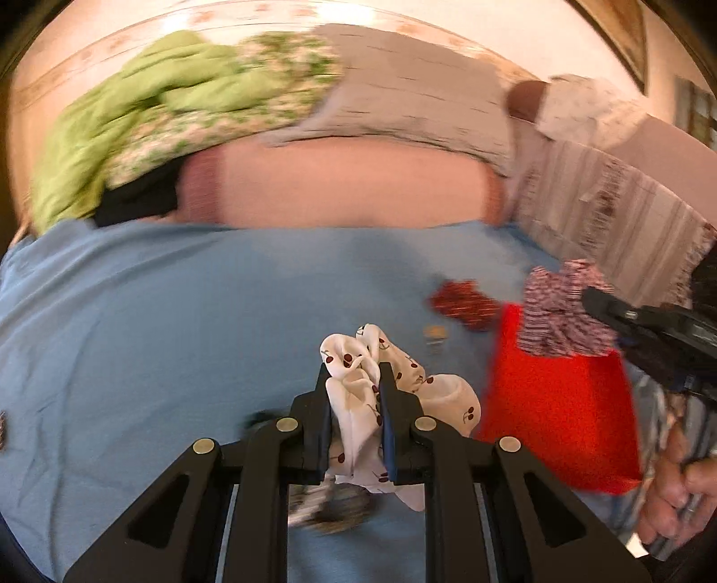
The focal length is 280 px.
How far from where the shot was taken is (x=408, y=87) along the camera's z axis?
0.48 metres

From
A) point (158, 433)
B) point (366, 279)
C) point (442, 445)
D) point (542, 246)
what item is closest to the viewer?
point (442, 445)

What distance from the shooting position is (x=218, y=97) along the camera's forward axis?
37.6cm

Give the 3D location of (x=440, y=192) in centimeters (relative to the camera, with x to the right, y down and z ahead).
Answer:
(19.9, -25.4, 59.7)

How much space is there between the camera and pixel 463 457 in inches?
2.47

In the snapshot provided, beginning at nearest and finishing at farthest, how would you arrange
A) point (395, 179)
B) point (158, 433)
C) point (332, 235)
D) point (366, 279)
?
point (158, 433) < point (366, 279) < point (332, 235) < point (395, 179)

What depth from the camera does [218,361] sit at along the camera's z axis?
0.26m

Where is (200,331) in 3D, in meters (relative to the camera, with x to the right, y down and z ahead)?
(-0.180, 0.036, 0.280)

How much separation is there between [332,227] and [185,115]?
1.342ft

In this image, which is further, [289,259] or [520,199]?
[520,199]

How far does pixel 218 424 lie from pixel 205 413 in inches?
0.68

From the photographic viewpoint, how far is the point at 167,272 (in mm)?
347

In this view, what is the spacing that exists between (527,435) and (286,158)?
585mm

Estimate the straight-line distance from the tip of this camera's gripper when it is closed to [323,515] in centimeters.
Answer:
11.9

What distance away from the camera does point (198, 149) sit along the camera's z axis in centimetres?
42.4

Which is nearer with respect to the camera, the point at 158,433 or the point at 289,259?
the point at 158,433

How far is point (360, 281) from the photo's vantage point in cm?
40.0

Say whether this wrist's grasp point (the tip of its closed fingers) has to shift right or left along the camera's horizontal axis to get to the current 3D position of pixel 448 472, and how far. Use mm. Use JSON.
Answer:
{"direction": "right", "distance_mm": 24}

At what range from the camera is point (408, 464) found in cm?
6.7

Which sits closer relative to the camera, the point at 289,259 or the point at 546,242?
the point at 289,259

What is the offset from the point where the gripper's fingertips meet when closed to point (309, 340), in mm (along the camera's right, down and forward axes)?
(-52, 10, 169)

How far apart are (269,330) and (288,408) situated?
0.10 metres

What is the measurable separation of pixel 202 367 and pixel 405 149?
578 millimetres

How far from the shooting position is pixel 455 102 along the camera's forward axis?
52.6 cm

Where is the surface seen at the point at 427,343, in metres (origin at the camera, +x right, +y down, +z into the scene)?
(0.086, 0.053, 0.324)

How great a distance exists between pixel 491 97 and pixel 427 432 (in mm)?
870

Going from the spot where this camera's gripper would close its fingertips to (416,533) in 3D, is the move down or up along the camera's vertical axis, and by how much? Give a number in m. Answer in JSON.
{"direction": "down", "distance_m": 0.146}
